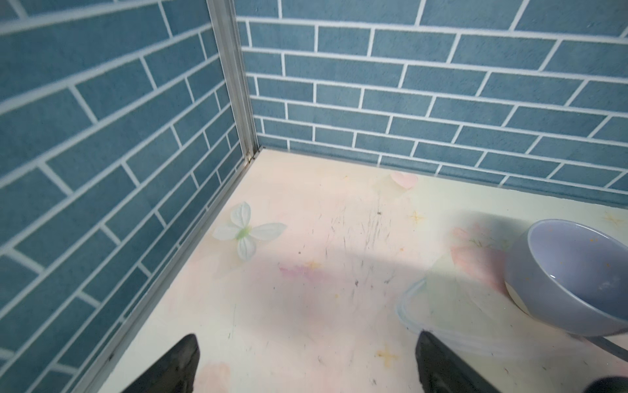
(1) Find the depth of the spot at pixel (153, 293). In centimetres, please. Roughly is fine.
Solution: Approximately 34 centimetres.
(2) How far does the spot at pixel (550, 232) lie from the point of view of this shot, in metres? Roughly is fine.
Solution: 0.27 metres, roughly.
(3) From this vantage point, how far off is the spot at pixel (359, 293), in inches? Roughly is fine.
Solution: It's about 12 inches away.
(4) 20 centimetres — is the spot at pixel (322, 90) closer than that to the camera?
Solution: nope
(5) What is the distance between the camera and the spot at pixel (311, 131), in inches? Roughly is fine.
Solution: About 20 inches from the camera.
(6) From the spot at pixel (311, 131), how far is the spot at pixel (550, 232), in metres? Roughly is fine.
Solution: Around 0.42 metres, point to point.
